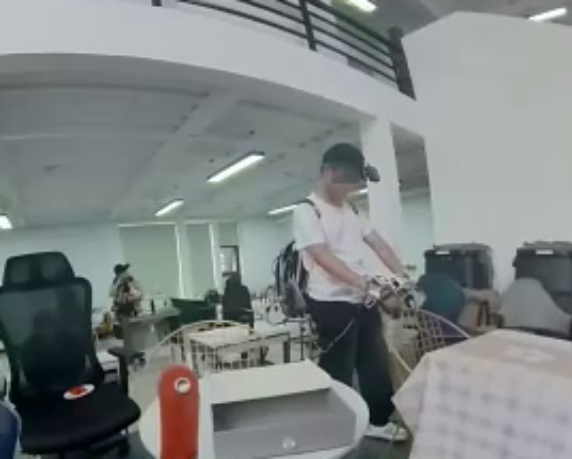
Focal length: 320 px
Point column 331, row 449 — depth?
Close to 452 millimeters.
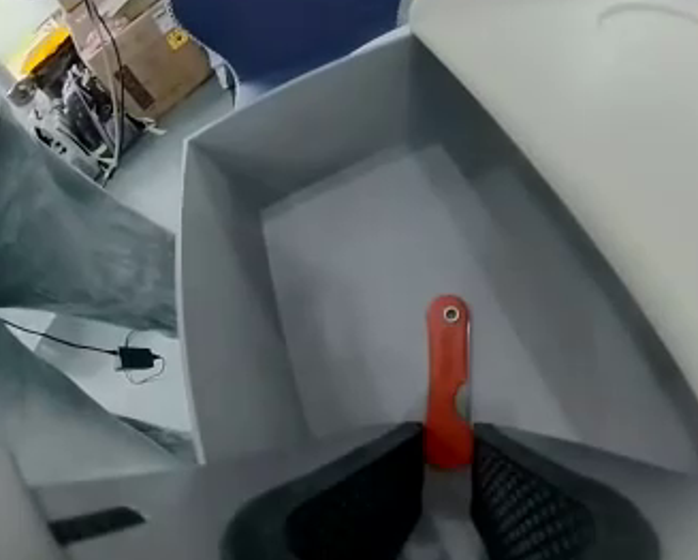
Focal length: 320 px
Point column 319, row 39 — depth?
Close to 601 millimeters.
